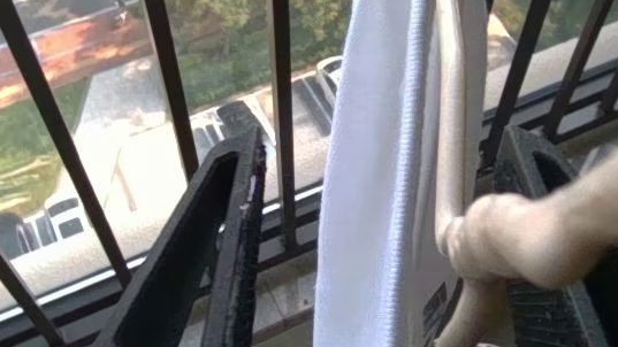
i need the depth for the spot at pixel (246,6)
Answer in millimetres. The depth is 720 millimetres.
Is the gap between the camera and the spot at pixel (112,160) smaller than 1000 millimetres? Yep.
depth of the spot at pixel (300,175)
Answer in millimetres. Roughly 1012 millimetres from the viewpoint.
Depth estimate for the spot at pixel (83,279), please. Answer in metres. Estimated at 0.977 metres.
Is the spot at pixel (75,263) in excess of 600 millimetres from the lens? Yep.
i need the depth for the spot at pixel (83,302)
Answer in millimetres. Somewhere near 973 millimetres.
